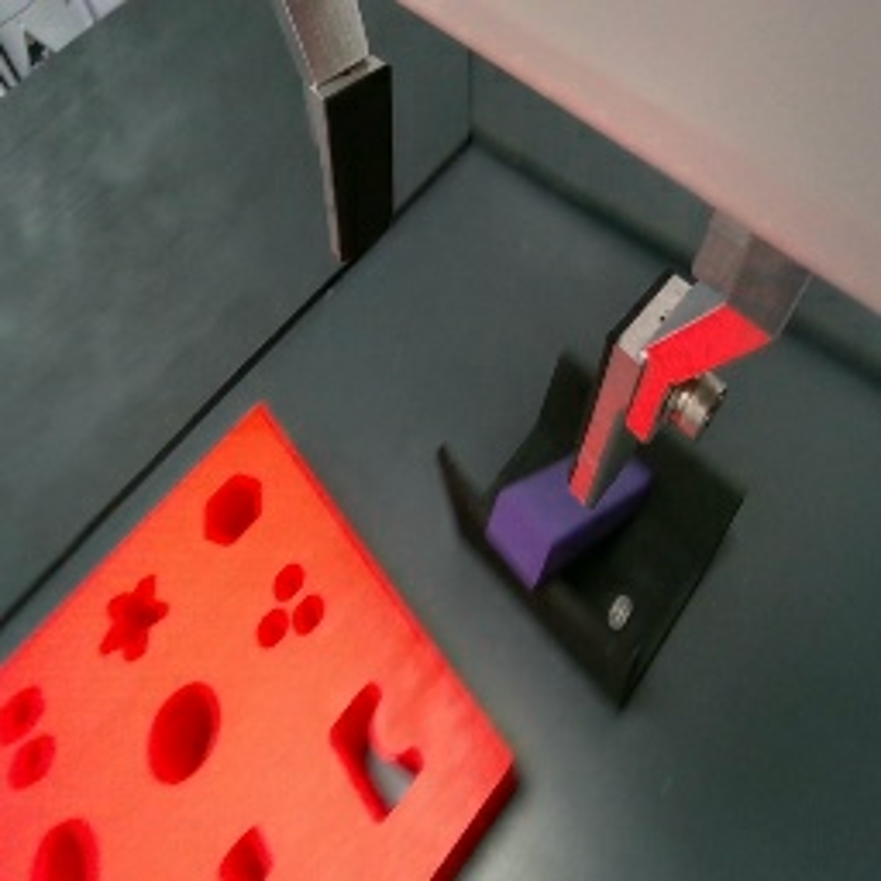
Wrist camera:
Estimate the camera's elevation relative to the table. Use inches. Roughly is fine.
12 in
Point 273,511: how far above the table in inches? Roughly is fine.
2 in
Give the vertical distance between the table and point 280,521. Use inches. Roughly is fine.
2 in
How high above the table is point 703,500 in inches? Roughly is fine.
1 in
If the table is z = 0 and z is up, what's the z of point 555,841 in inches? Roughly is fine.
0 in
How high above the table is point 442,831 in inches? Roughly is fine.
2 in
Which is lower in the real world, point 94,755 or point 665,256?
Point 665,256
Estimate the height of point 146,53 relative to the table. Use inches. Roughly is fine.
6 in
